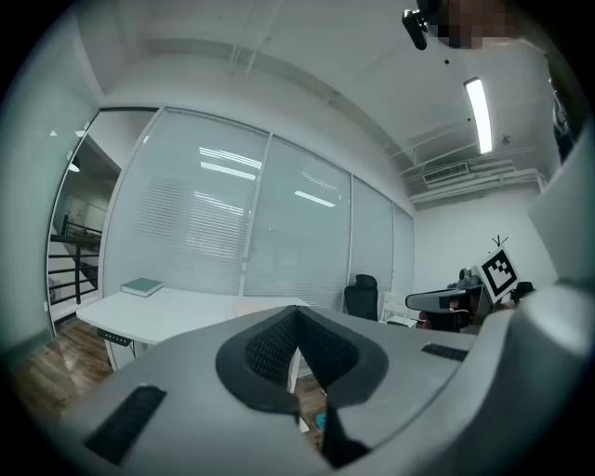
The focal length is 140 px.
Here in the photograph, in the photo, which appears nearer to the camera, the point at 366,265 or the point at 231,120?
the point at 231,120

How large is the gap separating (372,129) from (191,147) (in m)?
2.800

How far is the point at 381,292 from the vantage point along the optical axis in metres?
1.798

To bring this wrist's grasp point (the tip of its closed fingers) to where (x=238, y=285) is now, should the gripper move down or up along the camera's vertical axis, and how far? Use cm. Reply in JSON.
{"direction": "down", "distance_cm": 30.4}

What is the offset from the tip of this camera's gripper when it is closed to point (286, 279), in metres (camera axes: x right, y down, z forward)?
(-0.101, 0.296, 1.034)

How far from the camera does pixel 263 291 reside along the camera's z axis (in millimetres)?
1045

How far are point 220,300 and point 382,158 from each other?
10.440 feet

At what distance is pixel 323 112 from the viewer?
1.584 m

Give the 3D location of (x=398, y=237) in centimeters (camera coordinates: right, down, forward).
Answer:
(176.8, -0.2, 216.7)

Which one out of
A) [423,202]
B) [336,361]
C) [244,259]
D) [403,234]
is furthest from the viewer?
[423,202]

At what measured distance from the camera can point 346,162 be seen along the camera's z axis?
5.425 ft

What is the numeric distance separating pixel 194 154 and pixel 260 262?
3.348ft

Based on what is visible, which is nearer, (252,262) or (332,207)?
(252,262)

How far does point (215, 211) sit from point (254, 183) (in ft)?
1.270

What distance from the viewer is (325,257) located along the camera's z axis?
1353 mm

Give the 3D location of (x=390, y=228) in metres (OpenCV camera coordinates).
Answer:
(1.493, -0.154, 2.039)

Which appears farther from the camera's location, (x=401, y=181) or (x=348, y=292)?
(x=401, y=181)

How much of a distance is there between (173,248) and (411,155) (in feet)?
12.384

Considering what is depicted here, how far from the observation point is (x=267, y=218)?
1111 millimetres

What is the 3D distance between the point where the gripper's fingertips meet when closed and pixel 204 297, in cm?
95.5

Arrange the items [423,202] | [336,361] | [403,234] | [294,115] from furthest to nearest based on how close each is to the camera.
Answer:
1. [423,202]
2. [403,234]
3. [294,115]
4. [336,361]

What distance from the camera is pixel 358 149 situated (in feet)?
6.064

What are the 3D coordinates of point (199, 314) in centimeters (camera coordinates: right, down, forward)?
(-47.7, 37.4, 54.8)

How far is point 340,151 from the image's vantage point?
163.1 cm

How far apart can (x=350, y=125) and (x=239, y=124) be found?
1.781 m

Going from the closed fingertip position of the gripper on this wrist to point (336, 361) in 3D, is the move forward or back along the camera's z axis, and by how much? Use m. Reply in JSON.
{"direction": "back", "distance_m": 0.045}

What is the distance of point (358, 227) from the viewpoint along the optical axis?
5.358ft
